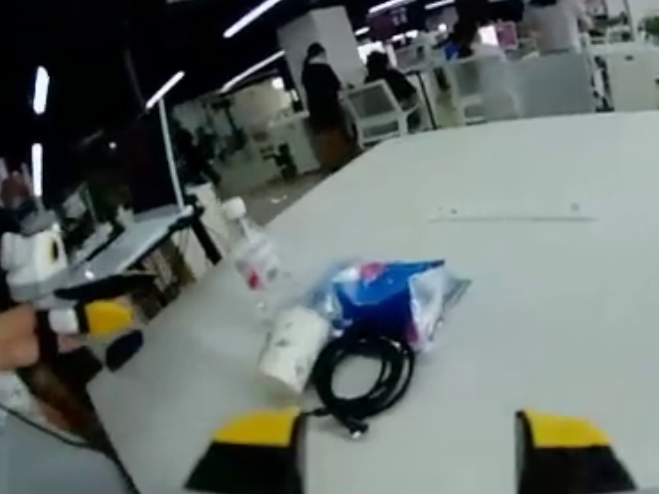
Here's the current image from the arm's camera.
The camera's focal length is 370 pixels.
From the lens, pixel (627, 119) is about 0.66 m away.
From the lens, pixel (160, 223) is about 0.75 m away.
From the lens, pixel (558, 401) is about 0.23 m away.
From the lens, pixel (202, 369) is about 0.49 m away.
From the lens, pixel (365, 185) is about 0.91 m away.
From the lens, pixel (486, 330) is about 0.34 m away.
